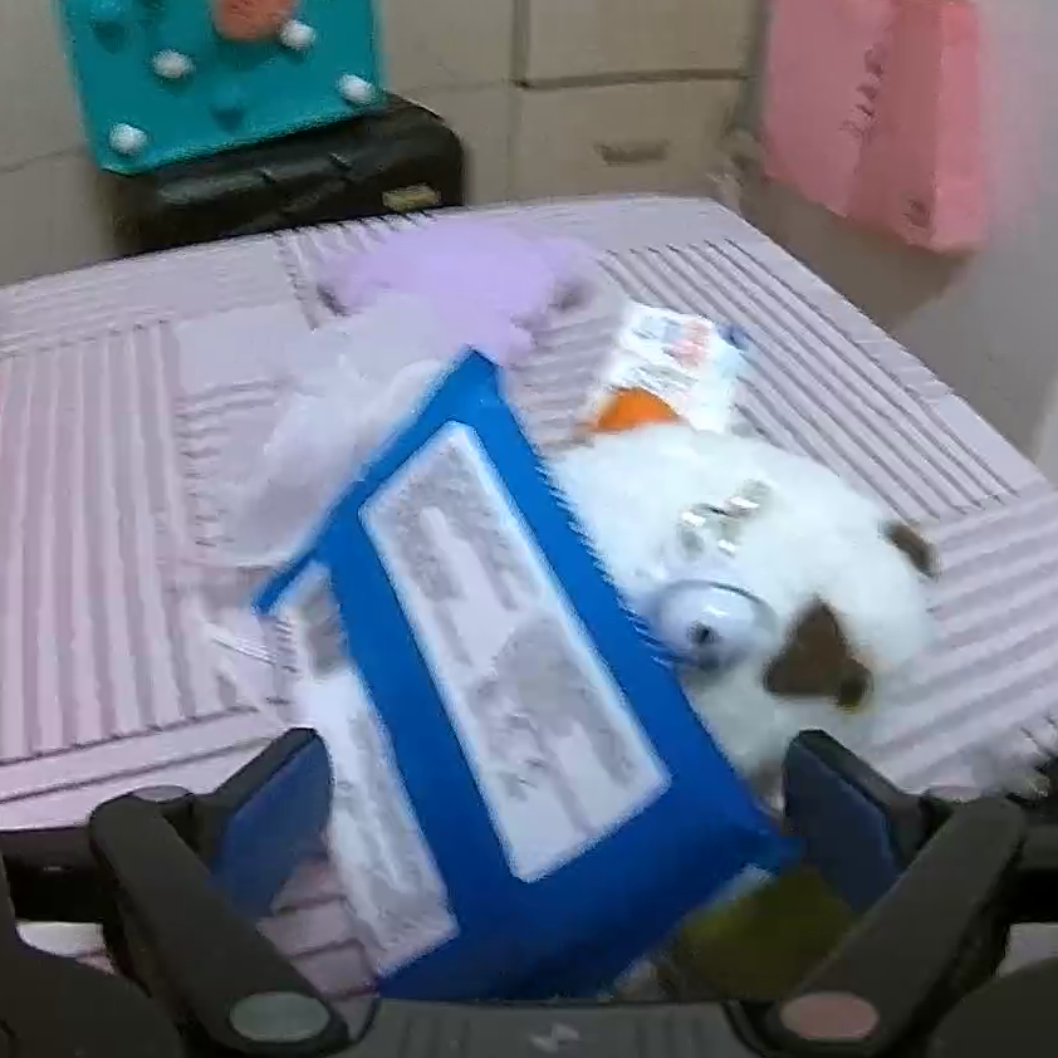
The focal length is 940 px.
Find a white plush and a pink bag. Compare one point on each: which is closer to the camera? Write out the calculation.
White plush: at (821, 537), depth ~ 17.1 cm
Pink bag: at (876, 77), depth ~ 87.5 cm
Compare the depths: 17.1 < 87.5
Closer: white plush
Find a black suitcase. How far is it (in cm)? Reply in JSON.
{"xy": [387, 162], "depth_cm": 85.8}
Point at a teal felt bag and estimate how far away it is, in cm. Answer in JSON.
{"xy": [240, 32], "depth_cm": 72.8}
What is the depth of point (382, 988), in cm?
14.7
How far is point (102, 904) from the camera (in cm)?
8.6
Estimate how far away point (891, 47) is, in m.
0.840
